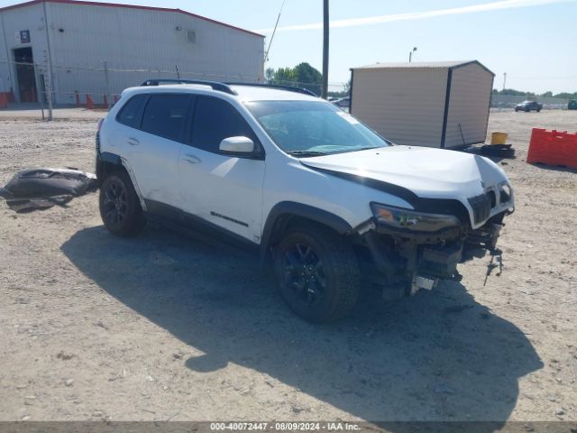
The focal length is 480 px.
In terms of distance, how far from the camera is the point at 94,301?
14.0 feet

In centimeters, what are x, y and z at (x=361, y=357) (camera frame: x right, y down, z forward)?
(54, 104, 353)

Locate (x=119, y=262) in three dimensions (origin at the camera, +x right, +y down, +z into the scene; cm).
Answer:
(-183, 49, 520)

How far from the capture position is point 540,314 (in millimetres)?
4254

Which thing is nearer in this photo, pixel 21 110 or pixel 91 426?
pixel 91 426

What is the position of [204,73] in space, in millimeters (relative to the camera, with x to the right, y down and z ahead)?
(-6960, -11799, 39656)

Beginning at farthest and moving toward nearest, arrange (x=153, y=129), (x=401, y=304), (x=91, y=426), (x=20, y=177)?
(x=20, y=177), (x=153, y=129), (x=401, y=304), (x=91, y=426)

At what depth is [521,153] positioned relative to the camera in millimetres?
15094

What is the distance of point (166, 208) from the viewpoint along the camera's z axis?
201 inches

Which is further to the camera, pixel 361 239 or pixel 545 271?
pixel 545 271

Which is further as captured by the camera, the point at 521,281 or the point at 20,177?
the point at 20,177

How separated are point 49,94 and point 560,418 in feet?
76.7

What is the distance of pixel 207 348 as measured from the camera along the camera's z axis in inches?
141

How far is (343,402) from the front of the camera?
3.02 meters

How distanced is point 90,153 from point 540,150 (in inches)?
456

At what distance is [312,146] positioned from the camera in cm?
429

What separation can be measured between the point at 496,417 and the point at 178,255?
363 centimetres

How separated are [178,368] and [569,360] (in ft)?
9.36

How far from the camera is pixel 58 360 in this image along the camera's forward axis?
3.35m

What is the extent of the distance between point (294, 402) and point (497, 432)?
1.20m

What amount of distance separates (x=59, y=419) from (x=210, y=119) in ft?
9.49

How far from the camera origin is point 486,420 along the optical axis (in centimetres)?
289

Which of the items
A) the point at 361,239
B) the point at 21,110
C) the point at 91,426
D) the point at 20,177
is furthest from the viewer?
the point at 21,110
